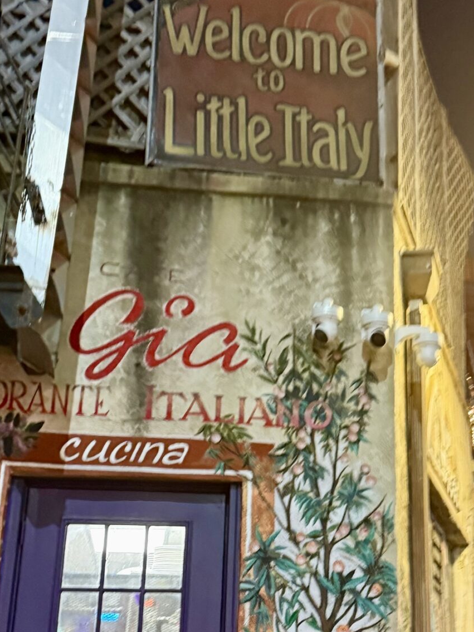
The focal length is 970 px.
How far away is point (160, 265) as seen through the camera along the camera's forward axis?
5.80 meters

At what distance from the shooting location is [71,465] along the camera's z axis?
531cm

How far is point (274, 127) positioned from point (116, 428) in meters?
2.23

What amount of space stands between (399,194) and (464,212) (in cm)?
452

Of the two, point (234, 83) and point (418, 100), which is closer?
point (234, 83)

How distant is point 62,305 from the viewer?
5571mm

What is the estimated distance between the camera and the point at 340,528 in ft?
17.2

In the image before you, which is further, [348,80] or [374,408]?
[348,80]

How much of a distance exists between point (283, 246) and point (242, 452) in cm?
130

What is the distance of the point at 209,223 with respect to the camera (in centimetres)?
592

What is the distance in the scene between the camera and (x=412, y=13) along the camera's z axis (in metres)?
8.00

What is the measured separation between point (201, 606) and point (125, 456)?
91 centimetres

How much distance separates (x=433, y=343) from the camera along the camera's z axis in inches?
230

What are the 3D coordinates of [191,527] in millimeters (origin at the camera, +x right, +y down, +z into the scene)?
(-248, 1172, 5332)

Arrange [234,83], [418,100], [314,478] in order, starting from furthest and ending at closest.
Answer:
[418,100] → [234,83] → [314,478]

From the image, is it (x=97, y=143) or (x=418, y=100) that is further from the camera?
(x=418, y=100)

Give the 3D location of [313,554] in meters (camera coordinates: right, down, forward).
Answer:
(0.41, 1.30, 5.20)

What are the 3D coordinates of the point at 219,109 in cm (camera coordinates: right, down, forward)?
(-10, -130, 632)

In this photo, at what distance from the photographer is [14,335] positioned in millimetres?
5511

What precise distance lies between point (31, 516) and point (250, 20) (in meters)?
3.49

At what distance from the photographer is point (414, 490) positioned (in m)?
5.92

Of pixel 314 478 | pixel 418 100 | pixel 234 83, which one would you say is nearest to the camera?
pixel 314 478

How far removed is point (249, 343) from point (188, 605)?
59.6 inches
